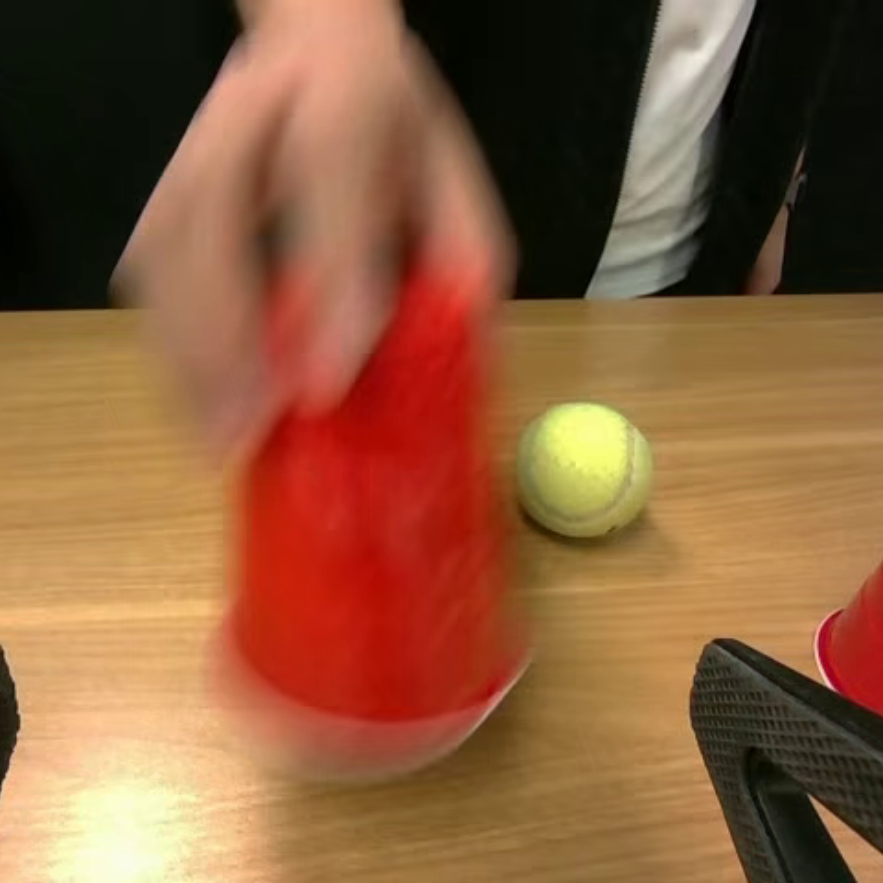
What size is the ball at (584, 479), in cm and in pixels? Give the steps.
Actual size: about 6.4 cm
Opposite edges: (584, 401), (584, 539)
Size in pixels = 539 - 401 = 138 px
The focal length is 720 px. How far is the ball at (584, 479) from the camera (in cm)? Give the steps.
Distance = focal length * actual size / size in pixels = 720 * 6.4 / 138 = 33.4 cm
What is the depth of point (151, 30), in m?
0.54
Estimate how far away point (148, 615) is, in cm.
30.6
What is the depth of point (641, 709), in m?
0.27
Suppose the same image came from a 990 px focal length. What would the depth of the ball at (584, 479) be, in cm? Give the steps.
Distance = focal length * actual size / size in pixels = 990 * 6.4 / 138 = 45.9 cm
